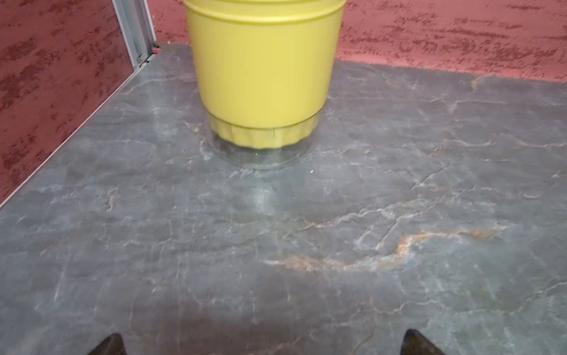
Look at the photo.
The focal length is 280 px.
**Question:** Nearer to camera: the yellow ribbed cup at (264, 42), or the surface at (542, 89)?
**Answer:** the yellow ribbed cup at (264, 42)

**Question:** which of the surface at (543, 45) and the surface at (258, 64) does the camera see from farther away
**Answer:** the surface at (543, 45)

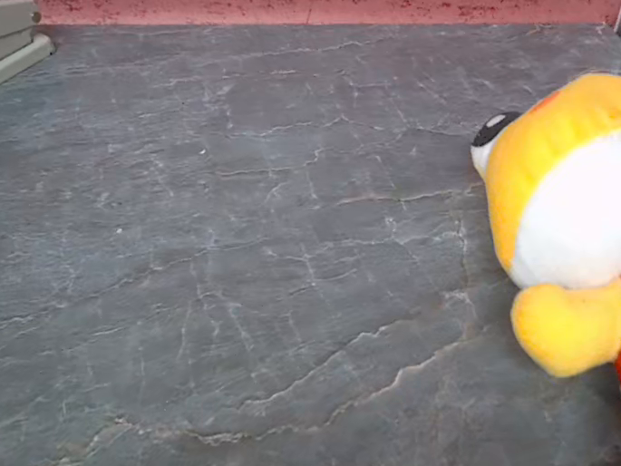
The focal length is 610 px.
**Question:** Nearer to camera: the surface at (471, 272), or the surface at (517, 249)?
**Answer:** the surface at (517, 249)

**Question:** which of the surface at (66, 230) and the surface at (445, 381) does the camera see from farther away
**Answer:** the surface at (66, 230)

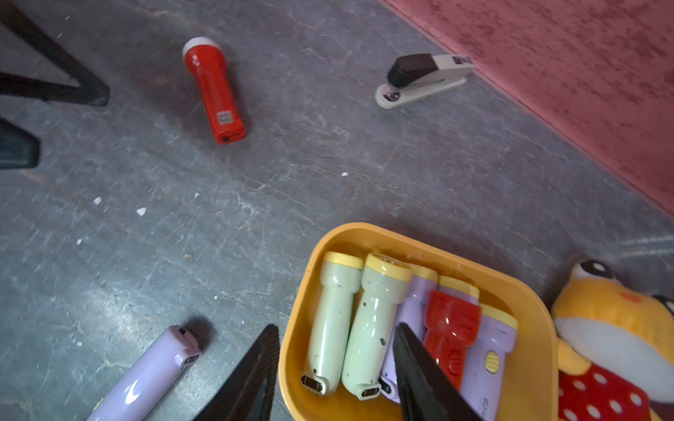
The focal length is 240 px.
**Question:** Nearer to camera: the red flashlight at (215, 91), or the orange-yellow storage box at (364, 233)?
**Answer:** the orange-yellow storage box

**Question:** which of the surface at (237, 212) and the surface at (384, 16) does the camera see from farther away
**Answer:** the surface at (384, 16)

